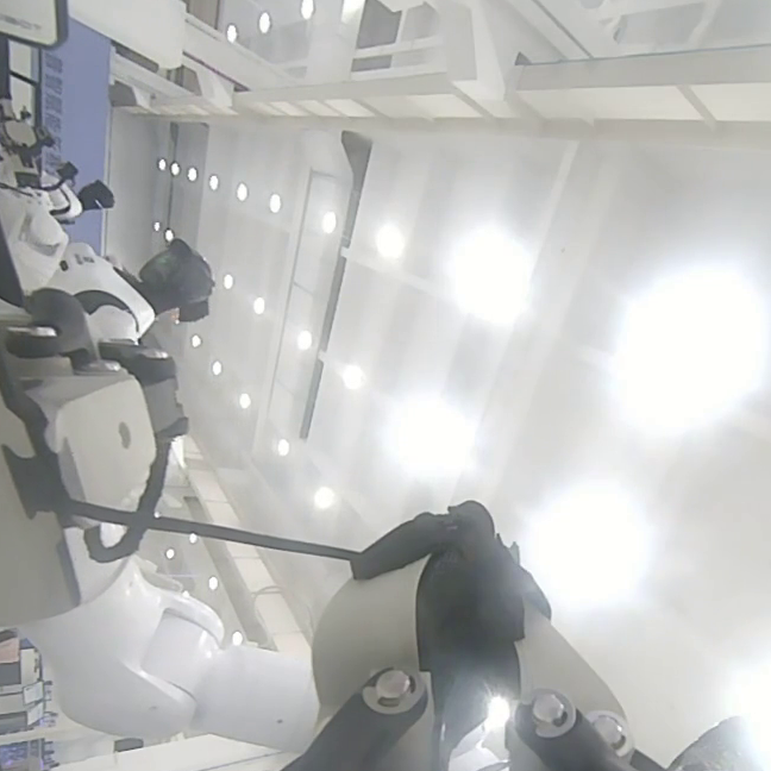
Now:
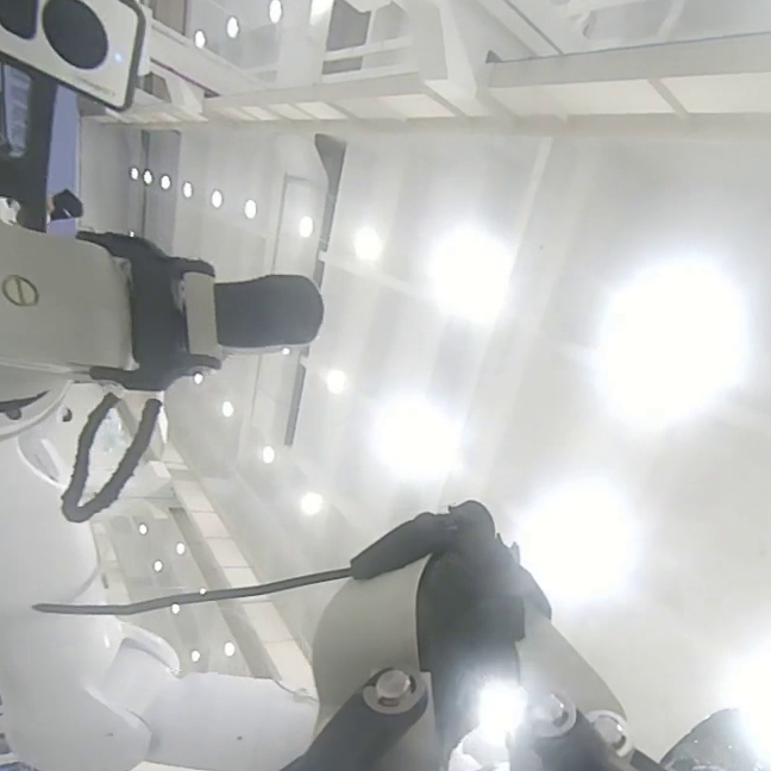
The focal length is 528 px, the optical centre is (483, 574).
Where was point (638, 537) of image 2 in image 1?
[649, 543]
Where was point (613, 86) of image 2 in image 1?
[641, 91]
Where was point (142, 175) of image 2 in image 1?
[169, 167]
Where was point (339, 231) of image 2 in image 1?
[362, 228]
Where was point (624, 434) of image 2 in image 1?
[638, 440]
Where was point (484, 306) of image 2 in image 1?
[504, 307]
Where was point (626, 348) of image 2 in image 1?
[644, 353]
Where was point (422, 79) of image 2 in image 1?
[451, 79]
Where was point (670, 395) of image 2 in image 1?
[687, 402]
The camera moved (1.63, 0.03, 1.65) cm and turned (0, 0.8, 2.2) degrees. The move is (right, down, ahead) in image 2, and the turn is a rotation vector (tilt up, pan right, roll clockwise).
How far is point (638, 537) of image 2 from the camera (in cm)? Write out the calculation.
Same point in image 1: (649, 543)
Lens distortion: small
Without the rotation = (649, 543) rotated by (0, -0.8, -2.2) degrees = (640, 537)
Parallax in x = 640 - 638 = 2 px, too small to triangulate
Depth by eye ~ 445.1 cm
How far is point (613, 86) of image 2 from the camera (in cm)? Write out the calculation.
Same point in image 1: (641, 91)
Lens distortion: small
Without the rotation = (641, 91) rotated by (0, -0.8, -2.2) degrees = (614, 87)
Parallax in x = 614 - 613 = 1 px, too small to triangulate
Depth by eye ~ 415.1 cm
